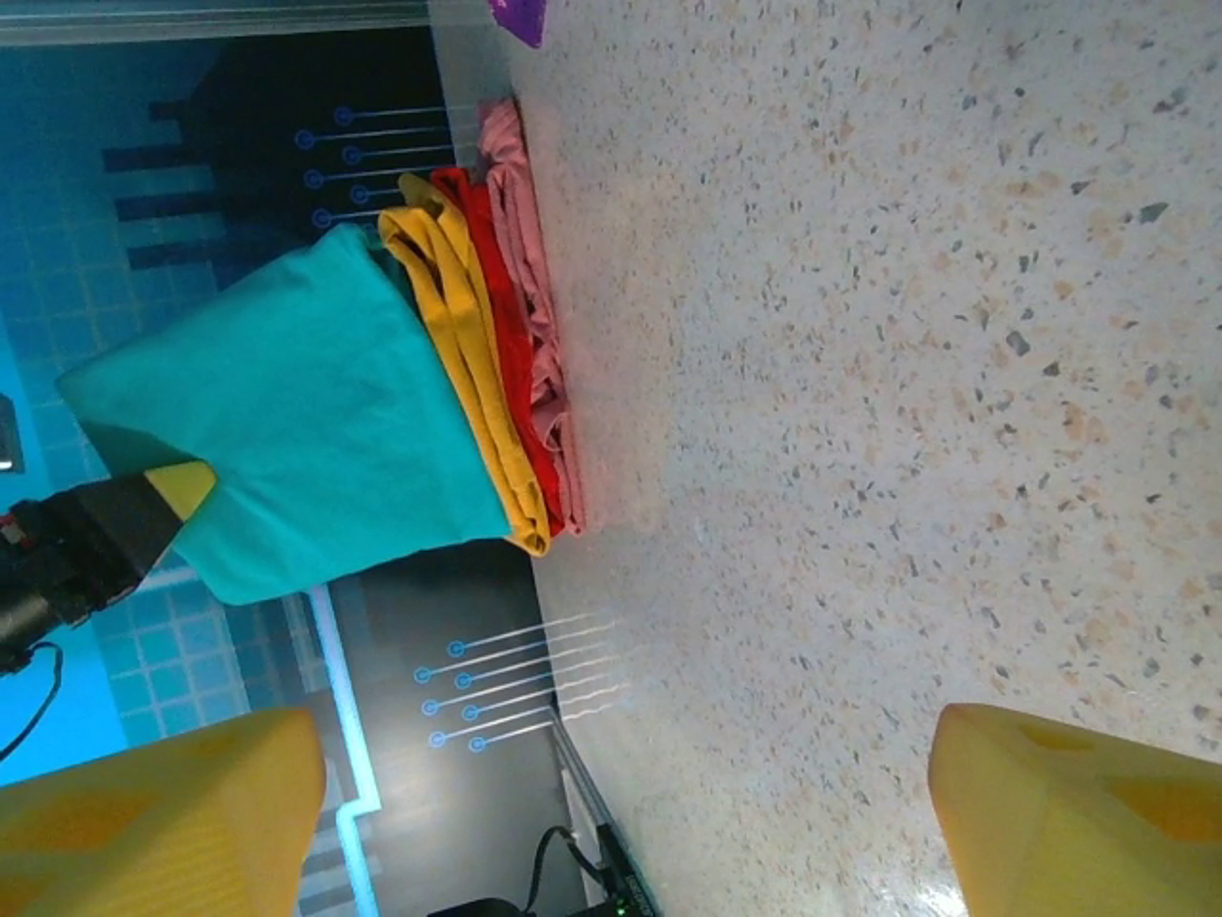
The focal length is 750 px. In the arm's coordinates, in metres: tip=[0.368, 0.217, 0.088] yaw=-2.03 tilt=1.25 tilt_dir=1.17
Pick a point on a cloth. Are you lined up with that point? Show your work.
Cloth: pixel (302, 383)
Where the gripper would land if it went straight down: (1110, 603)
Offset right in the image ≈ -0.361 m
Offset up in the image ≈ -0.087 m, after correcting for the viewing angle (in raw pixels, the point is above the landing spot)
Image right, in the arm's axes = (cos(yaw), sin(yaw)) = (cos(-2.03), sin(-2.03)) = (-0.443, -0.896)
Image up, in the arm's axes = (-sin(yaw), cos(yaw)) = (0.896, -0.443)
Move = offset right × image right + offset up × image up = -0.361 × (-0.443, -0.896) + (-0.087) × (0.896, -0.443) = (0.082, 0.362) m
New position = tip + move = (0.368, 0.217) + (0.082, 0.362) = (0.450, 0.579) m
Distance to move = √(0.082² + 0.362²) = 0.371 m
Lined up (within 0.02 m)? 0.371 ≥ 0.02, so no
